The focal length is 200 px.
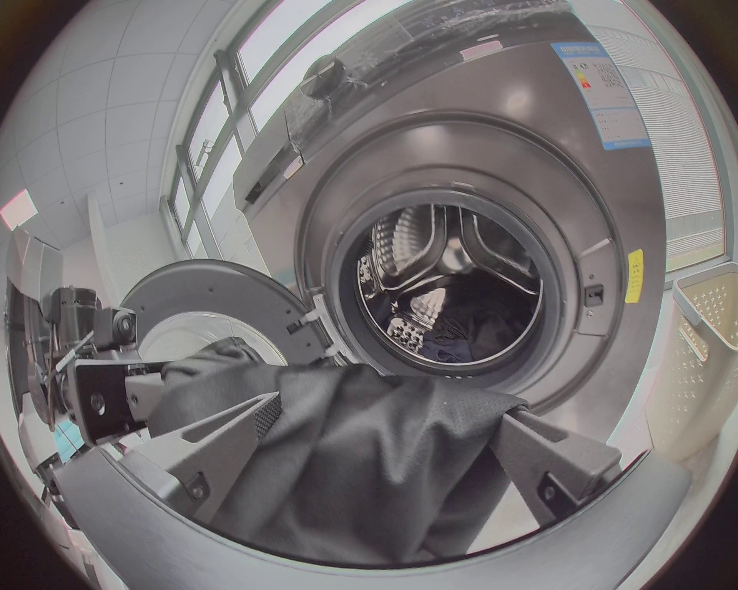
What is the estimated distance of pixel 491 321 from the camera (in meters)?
0.344

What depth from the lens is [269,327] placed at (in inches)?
11.76

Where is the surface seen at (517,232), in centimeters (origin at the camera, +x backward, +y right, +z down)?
(-15.7, 13.8, -5.7)

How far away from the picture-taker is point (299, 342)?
320 millimetres

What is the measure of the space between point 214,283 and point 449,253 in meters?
0.488

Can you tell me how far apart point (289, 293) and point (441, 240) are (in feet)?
1.194

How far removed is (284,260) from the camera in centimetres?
34.4

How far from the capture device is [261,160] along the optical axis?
257mm

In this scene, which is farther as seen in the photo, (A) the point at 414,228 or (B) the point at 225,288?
(A) the point at 414,228

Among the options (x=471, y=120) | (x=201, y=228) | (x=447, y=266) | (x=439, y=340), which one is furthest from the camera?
(x=201, y=228)

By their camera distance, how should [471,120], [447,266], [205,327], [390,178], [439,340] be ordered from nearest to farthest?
[471,120] < [390,178] < [205,327] < [439,340] < [447,266]

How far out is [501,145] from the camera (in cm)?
13.1

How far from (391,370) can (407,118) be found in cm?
36.1

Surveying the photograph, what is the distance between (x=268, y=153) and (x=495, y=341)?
1.600 ft

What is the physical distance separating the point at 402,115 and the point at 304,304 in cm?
30.7

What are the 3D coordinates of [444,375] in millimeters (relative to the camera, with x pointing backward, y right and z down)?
(-340, 136, 150)

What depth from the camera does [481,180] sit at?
6.19 inches

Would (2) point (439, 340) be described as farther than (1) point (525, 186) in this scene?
Yes

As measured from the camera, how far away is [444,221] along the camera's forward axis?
0.443 metres

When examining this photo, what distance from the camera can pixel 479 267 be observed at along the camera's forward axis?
1.448ft

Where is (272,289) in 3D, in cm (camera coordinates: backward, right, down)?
(-30.0, -15.6, -0.8)

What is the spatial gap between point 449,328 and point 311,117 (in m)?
0.439

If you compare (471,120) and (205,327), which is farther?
(205,327)
